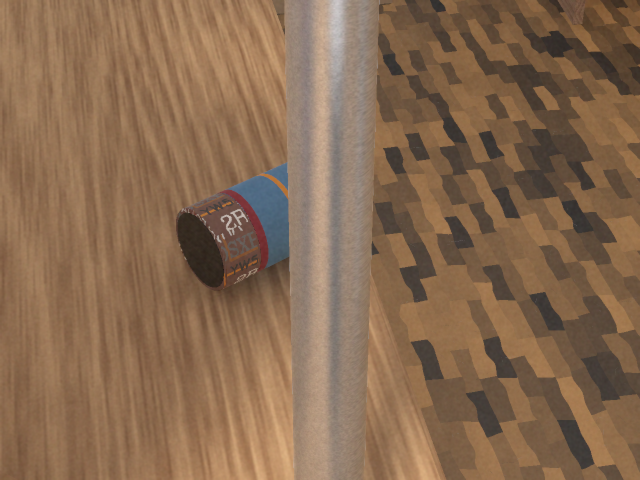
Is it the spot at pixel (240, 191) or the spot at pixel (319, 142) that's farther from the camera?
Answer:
The spot at pixel (240, 191)
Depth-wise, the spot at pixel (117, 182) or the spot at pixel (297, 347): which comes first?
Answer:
The spot at pixel (297, 347)
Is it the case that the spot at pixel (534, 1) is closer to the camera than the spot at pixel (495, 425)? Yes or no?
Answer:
No
